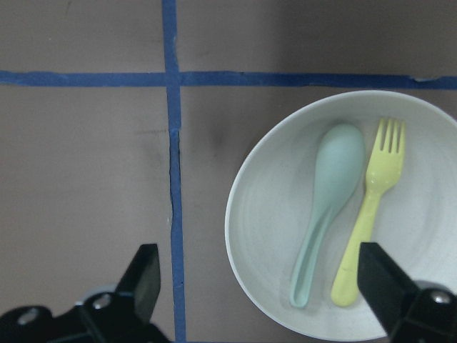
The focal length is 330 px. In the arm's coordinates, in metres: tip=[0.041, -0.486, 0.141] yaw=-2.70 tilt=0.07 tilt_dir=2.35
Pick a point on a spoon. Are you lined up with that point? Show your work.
Spoon: at (340, 160)
Going straight down, the gripper lands at: (249, 185)
Offset right in the picture ≈ 0.066 m
Offset up in the picture ≈ 0.020 m
Picture right, in the arm's axes = (cos(yaw), sin(yaw)) = (cos(-2.70), sin(-2.70)) = (-0.904, -0.427)
Picture up, in the arm's axes = (-sin(yaw), cos(yaw)) = (0.427, -0.904)
Move = offset right × picture right + offset up × picture up = 0.066 × (-0.904, -0.427) + 0.020 × (0.427, -0.904) = (-0.051, -0.046) m
New position = tip + move = (0.041, -0.486) + (-0.051, -0.046) = (-0.010, -0.532) m
Distance to move = √((-0.051)² + (-0.046)²) = 0.069 m
Lined up (within 0.02 m)? 0.069 ≥ 0.02, so no
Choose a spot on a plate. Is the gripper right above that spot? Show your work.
Plate: at (270, 198)
Going straight down, the gripper lands at: (249, 185)
Offset right in the picture ≈ 0.017 m
Offset up in the picture ≈ -0.015 m
Picture right, in the arm's axes = (cos(yaw), sin(yaw)) = (cos(-2.70), sin(-2.70)) = (-0.904, -0.427)
Picture up, in the arm's axes = (-sin(yaw), cos(yaw)) = (0.427, -0.904)
Move = offset right × picture right + offset up × picture up = 0.017 × (-0.904, -0.427) + (-0.015) × (0.427, -0.904) = (-0.022, 0.006) m
New position = tip + move = (0.041, -0.486) + (-0.022, 0.006) = (0.019, -0.480) m
Distance to move = √((-0.022)² + 0.006²) = 0.023 m
Lined up (within 0.02 m)? 0.023 ≥ 0.02, so no
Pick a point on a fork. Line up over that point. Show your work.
Fork: at (384, 168)
Going straight down, the gripper lands at: (249, 185)
Offset right in the picture ≈ 0.098 m
Offset up in the picture ≈ 0.013 m
Picture right, in the arm's axes = (cos(yaw), sin(yaw)) = (cos(-2.70), sin(-2.70)) = (-0.904, -0.427)
Picture up, in the arm's axes = (-sin(yaw), cos(yaw)) = (0.427, -0.904)
Move = offset right × picture right + offset up × picture up = 0.098 × (-0.904, -0.427) + 0.013 × (0.427, -0.904) = (-0.083, -0.054) m
New position = tip + move = (0.041, -0.486) + (-0.083, -0.054) = (-0.042, -0.540) m
Distance to move = √((-0.083)² + (-0.054)²) = 0.099 m
Lined up to begin with (within 0.02 m)? 0.099 ≥ 0.02, so no
